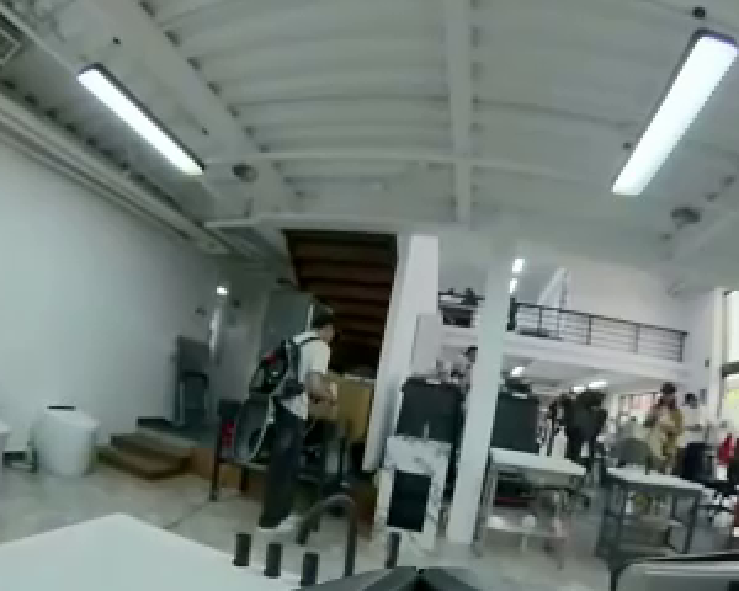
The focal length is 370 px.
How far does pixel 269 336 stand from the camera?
3.701 metres

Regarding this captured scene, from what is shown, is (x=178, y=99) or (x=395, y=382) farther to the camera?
(x=395, y=382)

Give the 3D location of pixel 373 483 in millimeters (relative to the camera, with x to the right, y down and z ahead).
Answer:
(7, 1585, 2887)

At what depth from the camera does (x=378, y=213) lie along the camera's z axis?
3479mm

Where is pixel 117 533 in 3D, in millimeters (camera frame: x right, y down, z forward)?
(-775, 647, 859)

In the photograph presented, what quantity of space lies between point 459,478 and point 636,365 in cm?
420.5

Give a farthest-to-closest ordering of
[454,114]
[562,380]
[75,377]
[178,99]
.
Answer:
[562,380], [75,377], [178,99], [454,114]

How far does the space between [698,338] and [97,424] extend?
8.012m

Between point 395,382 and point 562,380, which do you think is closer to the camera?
point 395,382

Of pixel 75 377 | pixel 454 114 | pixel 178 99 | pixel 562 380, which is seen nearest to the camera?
pixel 454 114

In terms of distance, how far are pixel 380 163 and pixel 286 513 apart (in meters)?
2.763

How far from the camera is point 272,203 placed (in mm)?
3796

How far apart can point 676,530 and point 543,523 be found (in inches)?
58.60

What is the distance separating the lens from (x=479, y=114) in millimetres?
2312

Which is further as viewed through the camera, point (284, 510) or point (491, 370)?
point (491, 370)

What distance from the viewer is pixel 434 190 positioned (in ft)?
10.758

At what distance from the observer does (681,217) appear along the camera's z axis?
6.647ft

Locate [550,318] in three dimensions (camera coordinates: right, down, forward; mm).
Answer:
(2845, 284, 5516)

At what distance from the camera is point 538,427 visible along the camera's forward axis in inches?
112.13

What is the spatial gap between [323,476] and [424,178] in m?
2.557

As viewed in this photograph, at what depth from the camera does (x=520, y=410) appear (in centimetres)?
291.2

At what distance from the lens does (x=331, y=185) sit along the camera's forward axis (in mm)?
3561

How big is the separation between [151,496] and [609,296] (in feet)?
21.494
